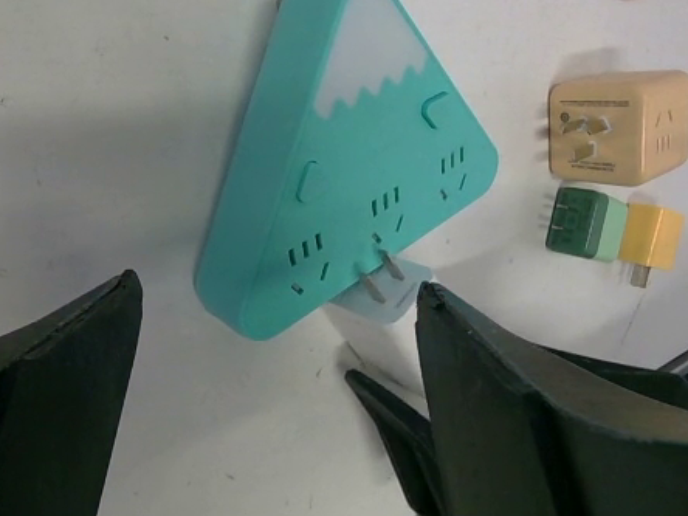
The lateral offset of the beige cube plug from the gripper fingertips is 6.9 inches to the right.
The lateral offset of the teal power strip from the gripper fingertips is 1.0 inches to the right.
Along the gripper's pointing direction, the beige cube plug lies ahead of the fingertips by 6.6 inches.
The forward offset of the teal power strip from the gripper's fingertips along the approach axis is 3.2 inches.
